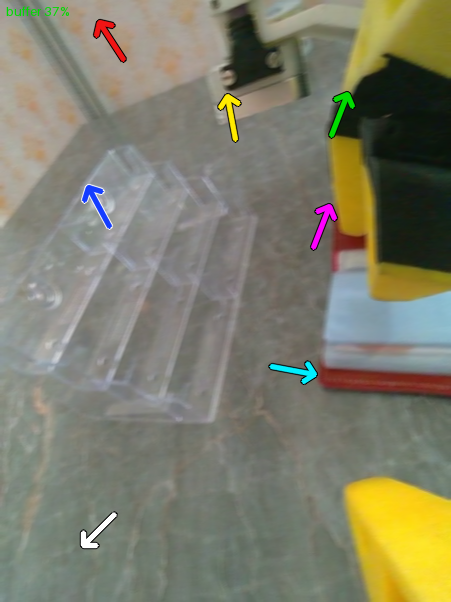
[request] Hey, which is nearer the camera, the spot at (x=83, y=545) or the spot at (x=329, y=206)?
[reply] The spot at (x=83, y=545)
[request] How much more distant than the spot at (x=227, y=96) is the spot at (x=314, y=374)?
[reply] 0.071 metres
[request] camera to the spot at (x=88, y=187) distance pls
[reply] 0.287 metres
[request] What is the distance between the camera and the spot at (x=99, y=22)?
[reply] 0.690 metres
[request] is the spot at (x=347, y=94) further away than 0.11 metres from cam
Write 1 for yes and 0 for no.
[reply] 0
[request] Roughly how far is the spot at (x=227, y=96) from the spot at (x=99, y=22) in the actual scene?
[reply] 0.738 metres
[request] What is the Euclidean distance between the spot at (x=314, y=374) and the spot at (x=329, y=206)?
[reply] 0.160 metres
